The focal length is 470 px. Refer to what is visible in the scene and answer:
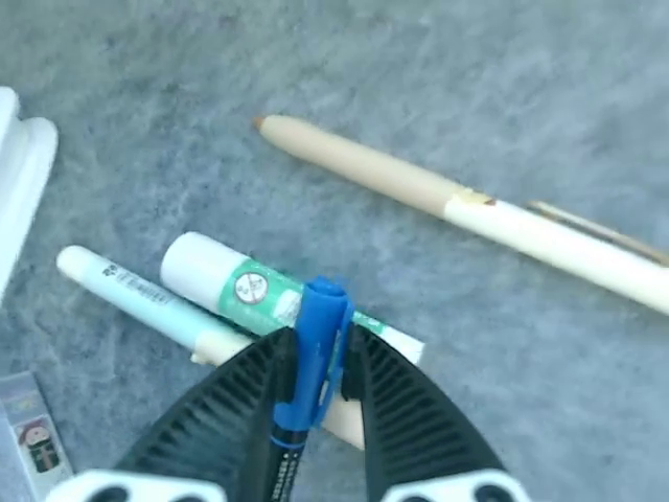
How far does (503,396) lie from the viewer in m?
0.135

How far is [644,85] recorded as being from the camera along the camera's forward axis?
0.128m

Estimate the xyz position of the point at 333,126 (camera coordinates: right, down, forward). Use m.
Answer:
(-0.004, -0.040, 0.150)

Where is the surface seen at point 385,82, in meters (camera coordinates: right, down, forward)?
(0.012, -0.052, 0.146)

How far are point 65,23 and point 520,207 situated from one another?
0.583 ft

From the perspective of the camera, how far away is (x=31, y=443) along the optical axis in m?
0.161

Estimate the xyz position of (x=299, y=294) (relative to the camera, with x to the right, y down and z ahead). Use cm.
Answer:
(-1.4, 1.3, 14.3)

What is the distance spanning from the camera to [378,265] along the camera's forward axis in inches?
5.71

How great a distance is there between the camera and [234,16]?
160 millimetres

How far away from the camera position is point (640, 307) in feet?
0.416

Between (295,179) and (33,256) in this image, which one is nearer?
(295,179)

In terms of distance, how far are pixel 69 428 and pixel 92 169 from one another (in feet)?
0.309

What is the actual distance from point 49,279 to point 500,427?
165 millimetres

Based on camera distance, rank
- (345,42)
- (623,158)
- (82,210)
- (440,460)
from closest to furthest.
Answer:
(440,460) < (623,158) < (345,42) < (82,210)

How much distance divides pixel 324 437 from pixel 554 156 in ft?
0.353

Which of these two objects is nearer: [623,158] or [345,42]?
[623,158]

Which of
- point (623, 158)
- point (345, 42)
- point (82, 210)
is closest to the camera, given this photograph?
point (623, 158)

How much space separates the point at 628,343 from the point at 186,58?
0.164 meters

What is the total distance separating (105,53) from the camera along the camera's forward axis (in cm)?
17.3

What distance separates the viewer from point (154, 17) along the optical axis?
0.551ft

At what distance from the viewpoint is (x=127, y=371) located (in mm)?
166

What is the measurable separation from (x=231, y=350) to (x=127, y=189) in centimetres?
7.2

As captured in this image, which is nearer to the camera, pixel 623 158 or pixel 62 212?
pixel 623 158
